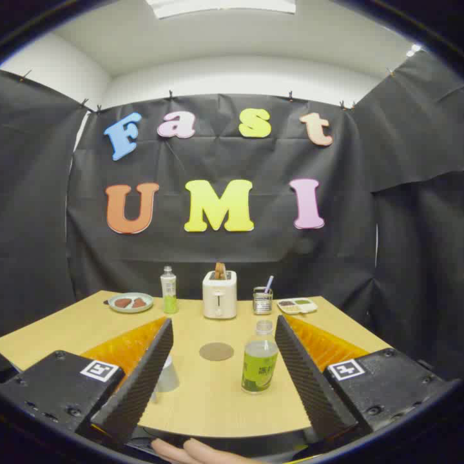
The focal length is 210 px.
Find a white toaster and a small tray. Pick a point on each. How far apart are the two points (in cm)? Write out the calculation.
White toaster: pixel (220, 293), depth ≈ 69.3 cm
Small tray: pixel (297, 305), depth ≈ 76.5 cm
Gap across the image ≈ 32.4 cm
Depth gap = 76.5 - 69.3 = 7.2 cm
Total distance = √(gap across the image² + depth gap²) = √(32.4² + 7.2²) = 33.2 cm
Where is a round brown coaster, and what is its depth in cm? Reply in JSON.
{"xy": [216, 351], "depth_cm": 46.9}
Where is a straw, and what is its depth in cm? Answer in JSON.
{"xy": [269, 282], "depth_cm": 81.9}
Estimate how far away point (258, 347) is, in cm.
28.8
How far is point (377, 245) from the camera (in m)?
0.931
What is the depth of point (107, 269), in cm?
95.8
